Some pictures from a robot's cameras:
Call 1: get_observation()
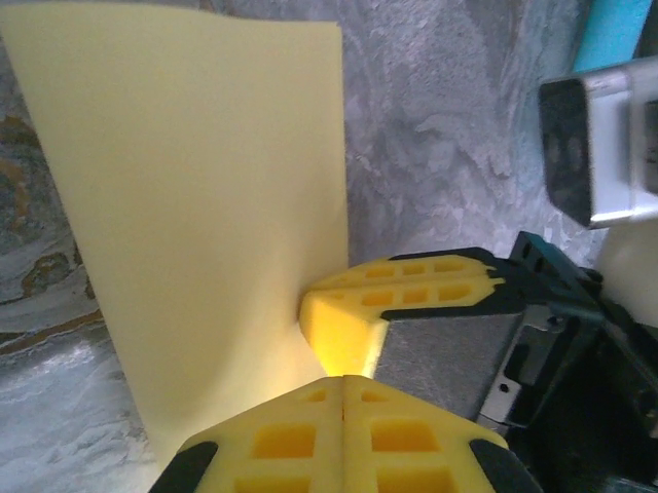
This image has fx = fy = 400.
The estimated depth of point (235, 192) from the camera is 11.0 cm.
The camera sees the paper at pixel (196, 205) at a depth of 10.2 cm.
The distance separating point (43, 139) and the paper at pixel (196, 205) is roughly 3.4 cm.
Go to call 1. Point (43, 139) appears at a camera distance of 7.7 cm.
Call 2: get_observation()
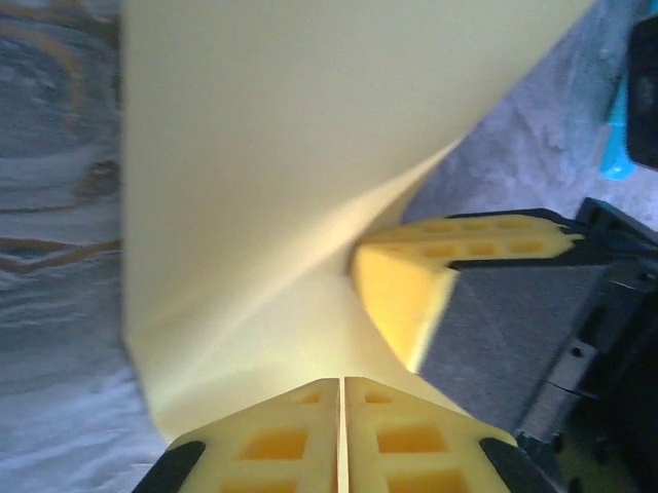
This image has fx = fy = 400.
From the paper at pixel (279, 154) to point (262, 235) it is 2.2 cm.
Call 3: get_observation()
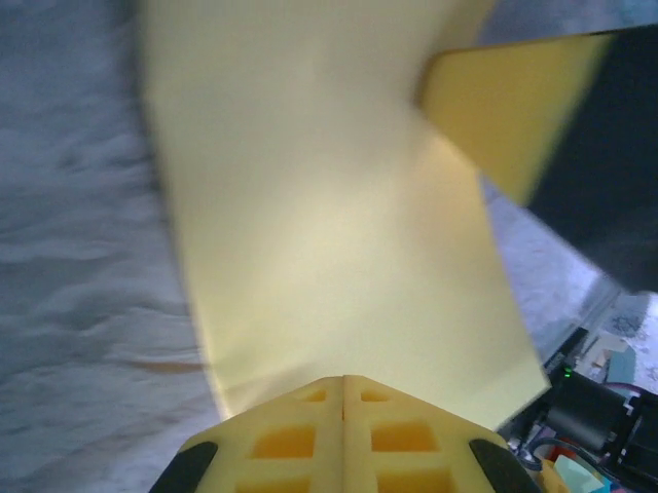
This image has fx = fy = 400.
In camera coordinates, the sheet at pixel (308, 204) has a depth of 9.3 cm.
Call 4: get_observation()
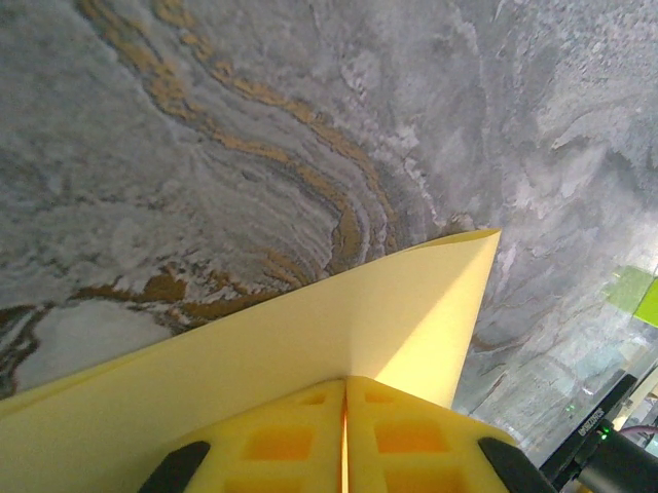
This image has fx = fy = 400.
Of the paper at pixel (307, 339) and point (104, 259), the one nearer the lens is point (104, 259).
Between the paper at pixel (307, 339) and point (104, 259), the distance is 3.9 cm.
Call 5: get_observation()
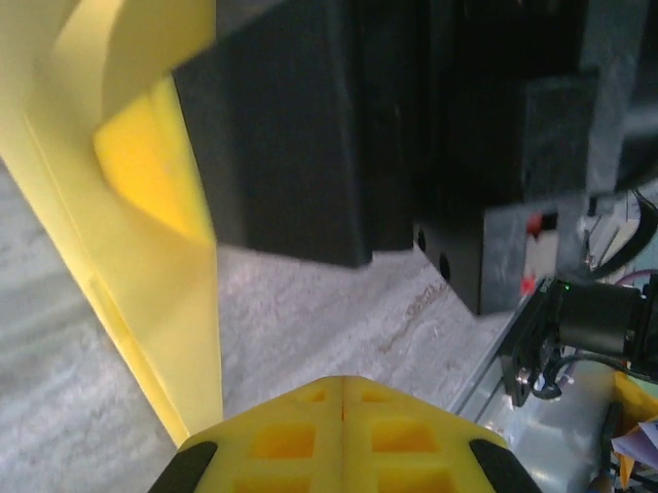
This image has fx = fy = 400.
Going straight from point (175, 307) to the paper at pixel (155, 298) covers 0.7 cm.
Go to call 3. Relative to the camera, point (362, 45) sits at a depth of 8.7 cm.
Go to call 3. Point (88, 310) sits 6.6 cm from the camera.
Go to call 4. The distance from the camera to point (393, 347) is 9.4 cm.
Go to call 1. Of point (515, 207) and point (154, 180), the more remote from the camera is point (515, 207).
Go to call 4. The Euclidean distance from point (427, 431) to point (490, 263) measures 5.5 cm.
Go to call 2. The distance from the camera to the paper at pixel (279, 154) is 10.5 cm.
